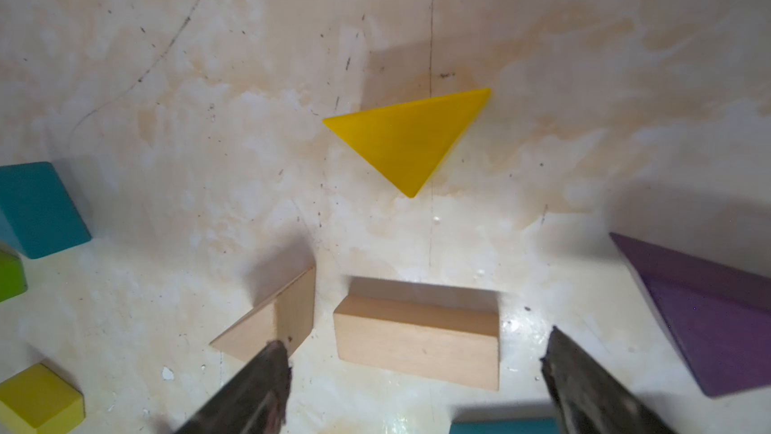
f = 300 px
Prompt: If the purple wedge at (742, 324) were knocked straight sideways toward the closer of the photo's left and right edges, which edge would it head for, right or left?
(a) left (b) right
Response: (b) right

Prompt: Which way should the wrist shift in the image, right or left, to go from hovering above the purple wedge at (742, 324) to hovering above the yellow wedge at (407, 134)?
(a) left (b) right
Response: (a) left

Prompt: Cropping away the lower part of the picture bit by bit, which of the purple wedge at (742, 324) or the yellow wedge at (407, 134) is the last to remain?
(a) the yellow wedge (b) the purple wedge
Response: (a) the yellow wedge

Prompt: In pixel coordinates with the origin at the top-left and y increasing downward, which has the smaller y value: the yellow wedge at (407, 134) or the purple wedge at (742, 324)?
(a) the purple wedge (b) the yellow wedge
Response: (b) the yellow wedge

